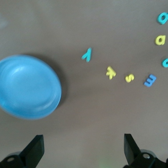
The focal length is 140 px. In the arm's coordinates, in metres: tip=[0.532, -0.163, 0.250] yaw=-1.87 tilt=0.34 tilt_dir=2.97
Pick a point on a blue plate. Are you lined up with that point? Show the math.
Blue plate: at (25, 87)
Where the gripper would land: (85, 70)
Error right in the picture ≈ -0.182 m
Error up in the picture ≈ -0.041 m
Picture right, in the arm's axes = (cos(yaw), sin(yaw)) = (cos(-1.87), sin(-1.87)) = (-0.295, -0.956)
Picture up, in the arm's axes = (-sin(yaw), cos(yaw)) = (0.956, -0.295)
Move = error right × picture right + error up × picture up = -0.182 × (-0.295, -0.956) + (-0.041) × (0.956, -0.295) = (0.014, 0.186) m
Goal = tip + move = (0.532, -0.163) + (0.014, 0.186) = (0.546, 0.023) m
Distance to move = √(0.014² + 0.186²) = 0.187 m
Lined up (within 0.02 m)? 0.187 ≥ 0.02, so no
